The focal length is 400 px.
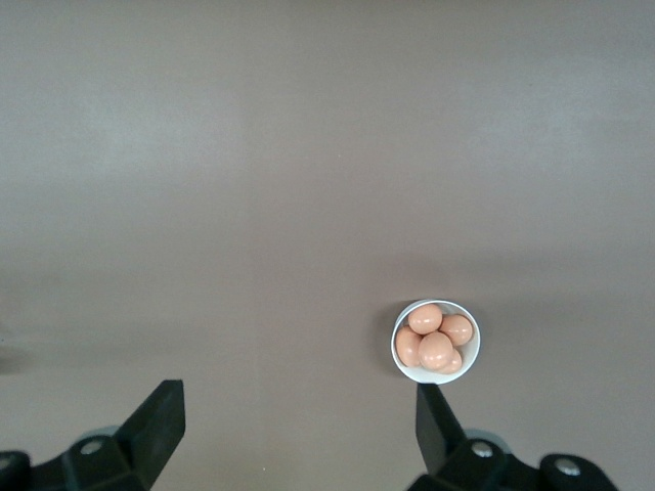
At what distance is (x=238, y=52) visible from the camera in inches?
19.77

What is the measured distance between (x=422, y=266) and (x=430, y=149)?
0.519 feet

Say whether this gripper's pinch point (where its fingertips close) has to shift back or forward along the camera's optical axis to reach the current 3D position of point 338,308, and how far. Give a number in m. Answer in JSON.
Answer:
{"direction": "forward", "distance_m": 0.397}

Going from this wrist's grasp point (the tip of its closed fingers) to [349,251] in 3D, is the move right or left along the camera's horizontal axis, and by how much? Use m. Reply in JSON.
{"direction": "right", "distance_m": 0.037}

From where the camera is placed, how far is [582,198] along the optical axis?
0.535m

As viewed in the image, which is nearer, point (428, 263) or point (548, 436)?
point (428, 263)

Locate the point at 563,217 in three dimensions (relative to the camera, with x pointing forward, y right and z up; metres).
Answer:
(0.539, 0.320, 0.041)

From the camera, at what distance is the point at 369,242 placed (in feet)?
1.787

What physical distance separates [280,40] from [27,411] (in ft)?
2.124

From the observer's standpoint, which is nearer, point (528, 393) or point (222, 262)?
point (222, 262)

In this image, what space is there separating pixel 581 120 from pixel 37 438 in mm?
903

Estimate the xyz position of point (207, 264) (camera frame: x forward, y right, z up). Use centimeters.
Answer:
(54.9, -17.1, -2.4)

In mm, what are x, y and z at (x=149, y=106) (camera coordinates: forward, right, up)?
(513, -235, 183)

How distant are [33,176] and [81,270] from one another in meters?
0.140

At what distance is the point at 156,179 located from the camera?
529 mm

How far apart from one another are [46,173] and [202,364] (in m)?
0.337

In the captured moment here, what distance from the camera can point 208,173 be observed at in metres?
0.528

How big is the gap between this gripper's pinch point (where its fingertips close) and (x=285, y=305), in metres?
0.400

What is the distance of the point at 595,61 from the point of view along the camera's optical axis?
0.506m

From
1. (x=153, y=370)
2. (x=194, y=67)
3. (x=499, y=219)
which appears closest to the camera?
(x=194, y=67)

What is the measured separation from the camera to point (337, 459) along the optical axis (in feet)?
1.975

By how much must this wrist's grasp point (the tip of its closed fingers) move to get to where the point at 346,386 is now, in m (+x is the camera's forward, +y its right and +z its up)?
(0.417, 0.035, -0.145)

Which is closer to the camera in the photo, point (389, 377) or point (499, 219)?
point (499, 219)

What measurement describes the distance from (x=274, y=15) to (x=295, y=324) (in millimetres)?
409

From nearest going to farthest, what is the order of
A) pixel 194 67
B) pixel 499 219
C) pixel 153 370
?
pixel 194 67, pixel 499 219, pixel 153 370

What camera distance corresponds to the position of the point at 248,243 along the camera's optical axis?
0.545 metres

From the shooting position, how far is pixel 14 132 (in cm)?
51.8
